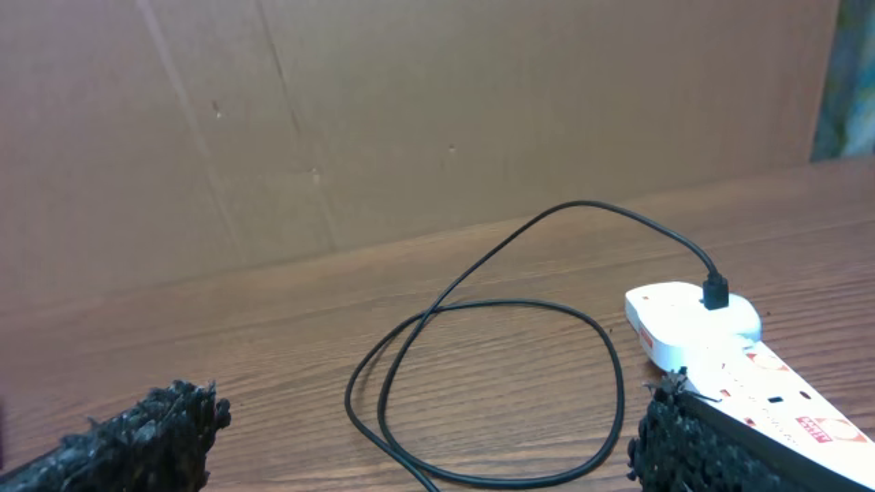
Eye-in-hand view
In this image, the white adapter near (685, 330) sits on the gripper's right.
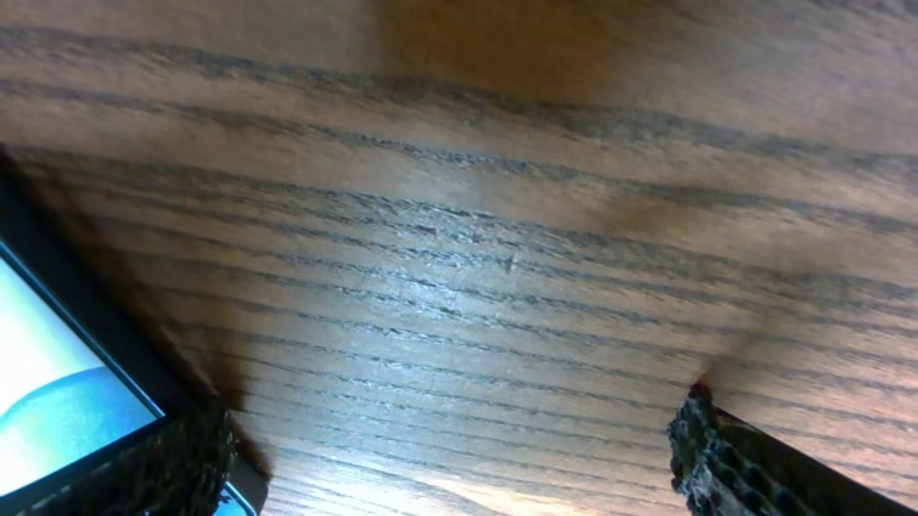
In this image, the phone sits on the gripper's left.
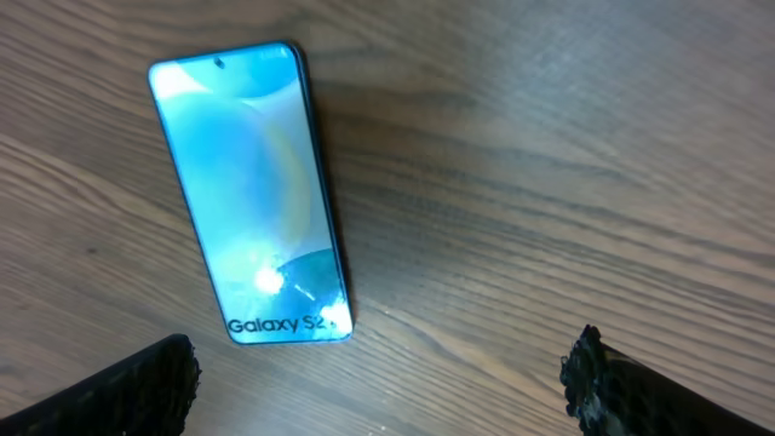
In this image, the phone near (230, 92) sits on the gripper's left.
